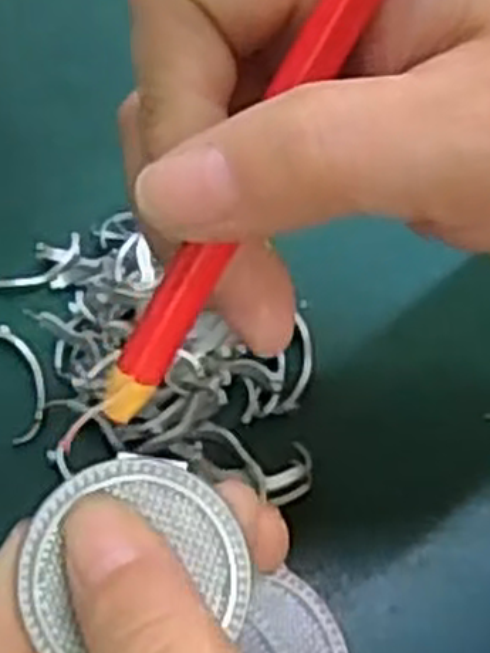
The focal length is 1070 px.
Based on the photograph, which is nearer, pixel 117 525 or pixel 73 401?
pixel 117 525

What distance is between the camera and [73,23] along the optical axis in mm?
368

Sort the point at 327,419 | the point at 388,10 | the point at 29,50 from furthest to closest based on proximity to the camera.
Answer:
1. the point at 29,50
2. the point at 327,419
3. the point at 388,10

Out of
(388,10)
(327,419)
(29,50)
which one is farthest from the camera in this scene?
(29,50)

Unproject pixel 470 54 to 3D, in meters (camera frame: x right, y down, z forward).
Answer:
(0.037, -0.045, 0.175)

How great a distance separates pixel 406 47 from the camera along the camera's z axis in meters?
0.178

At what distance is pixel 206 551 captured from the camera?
200mm

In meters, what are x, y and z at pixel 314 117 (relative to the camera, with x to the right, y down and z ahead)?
(0.011, -0.032, 0.162)

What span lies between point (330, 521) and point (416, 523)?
23mm

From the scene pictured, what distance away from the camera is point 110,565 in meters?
0.186

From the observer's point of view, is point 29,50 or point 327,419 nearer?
point 327,419

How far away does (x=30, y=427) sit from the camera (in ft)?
0.985

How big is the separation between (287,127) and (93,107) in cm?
20.3

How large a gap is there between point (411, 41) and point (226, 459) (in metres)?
0.149

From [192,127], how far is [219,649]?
0.084 meters

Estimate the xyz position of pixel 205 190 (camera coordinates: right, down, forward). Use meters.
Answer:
(-0.006, -0.021, 0.167)

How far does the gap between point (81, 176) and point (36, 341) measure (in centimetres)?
5.9

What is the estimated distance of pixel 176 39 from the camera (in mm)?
172

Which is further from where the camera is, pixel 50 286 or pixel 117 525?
pixel 50 286

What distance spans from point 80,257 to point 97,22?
100 mm

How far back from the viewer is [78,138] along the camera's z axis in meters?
0.345

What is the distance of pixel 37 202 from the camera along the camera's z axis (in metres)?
0.331

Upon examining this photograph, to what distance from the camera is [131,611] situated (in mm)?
178
